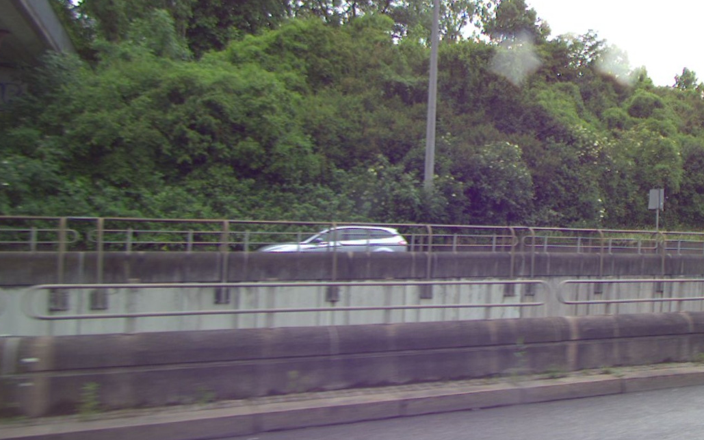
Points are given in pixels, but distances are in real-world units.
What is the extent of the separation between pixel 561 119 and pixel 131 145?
18.7 metres

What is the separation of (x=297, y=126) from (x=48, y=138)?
804 centimetres

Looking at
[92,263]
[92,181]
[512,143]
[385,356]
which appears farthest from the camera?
[512,143]

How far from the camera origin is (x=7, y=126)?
23527 millimetres

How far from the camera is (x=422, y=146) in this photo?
1014 inches

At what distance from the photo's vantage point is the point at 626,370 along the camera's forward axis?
23.4 ft

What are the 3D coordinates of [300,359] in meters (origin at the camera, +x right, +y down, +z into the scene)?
(-0.47, 1.26, 6.44)

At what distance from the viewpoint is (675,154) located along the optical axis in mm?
31650

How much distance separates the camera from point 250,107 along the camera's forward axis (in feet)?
83.0

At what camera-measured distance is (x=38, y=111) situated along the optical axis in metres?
23.9

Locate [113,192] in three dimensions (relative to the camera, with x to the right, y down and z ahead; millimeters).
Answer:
(-7432, -808, 23133)

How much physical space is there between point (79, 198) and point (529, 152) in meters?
17.4

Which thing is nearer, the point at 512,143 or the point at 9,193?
the point at 9,193

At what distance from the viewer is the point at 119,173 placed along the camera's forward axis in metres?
23.5

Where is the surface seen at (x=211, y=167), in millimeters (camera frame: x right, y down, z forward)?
(-4708, -1693, 24367)

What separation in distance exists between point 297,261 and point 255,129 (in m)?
10.3

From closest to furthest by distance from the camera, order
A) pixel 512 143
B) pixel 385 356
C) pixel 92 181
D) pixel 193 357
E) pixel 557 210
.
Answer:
pixel 193 357, pixel 385 356, pixel 92 181, pixel 512 143, pixel 557 210

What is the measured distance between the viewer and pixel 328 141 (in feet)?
87.5

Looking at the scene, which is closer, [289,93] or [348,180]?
[348,180]

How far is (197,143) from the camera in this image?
23941 millimetres

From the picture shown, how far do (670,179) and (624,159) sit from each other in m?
2.89

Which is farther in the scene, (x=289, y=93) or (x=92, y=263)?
(x=289, y=93)

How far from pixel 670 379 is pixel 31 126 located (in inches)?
861
